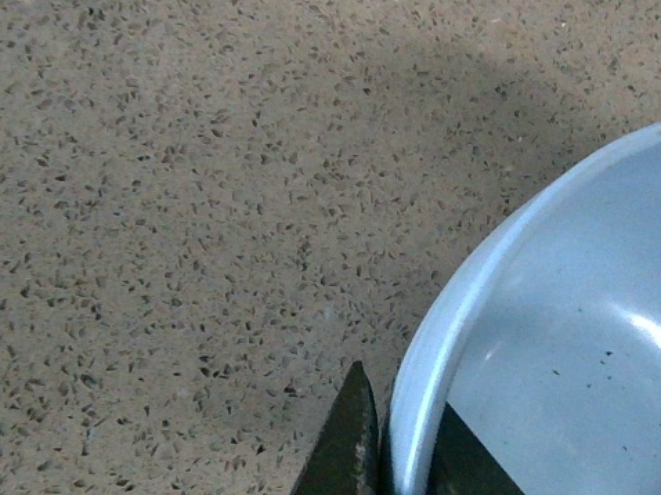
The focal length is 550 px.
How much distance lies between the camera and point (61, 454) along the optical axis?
0.420 ft

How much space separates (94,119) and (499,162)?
11.8cm

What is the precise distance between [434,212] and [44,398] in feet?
0.376

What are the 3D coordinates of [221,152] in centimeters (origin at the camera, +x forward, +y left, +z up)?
(15.3, 3.0, 2.6)

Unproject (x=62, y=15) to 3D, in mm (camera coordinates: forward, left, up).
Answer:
(151, 73, 63)

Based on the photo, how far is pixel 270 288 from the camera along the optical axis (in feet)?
0.485

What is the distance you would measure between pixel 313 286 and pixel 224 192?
1.38 inches

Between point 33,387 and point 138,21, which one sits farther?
point 138,21

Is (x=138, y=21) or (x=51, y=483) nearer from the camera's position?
(x=51, y=483)

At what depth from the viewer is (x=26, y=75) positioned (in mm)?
146

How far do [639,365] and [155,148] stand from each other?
0.135 m

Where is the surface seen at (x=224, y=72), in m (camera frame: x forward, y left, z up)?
(0.158, 0.030, 0.050)

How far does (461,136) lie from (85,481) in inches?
5.52

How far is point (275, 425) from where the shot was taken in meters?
0.141

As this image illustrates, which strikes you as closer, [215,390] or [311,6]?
[215,390]

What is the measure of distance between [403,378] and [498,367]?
0.171ft

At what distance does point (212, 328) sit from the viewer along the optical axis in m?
0.142

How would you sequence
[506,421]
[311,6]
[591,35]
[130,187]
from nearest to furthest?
[506,421], [130,187], [311,6], [591,35]

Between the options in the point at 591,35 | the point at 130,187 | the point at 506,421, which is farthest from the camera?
the point at 591,35

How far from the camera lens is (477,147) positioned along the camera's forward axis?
17.2 centimetres

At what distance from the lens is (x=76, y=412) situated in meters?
0.131

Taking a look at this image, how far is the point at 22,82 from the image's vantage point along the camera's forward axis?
0.475ft

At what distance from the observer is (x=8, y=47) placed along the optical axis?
0.146 m
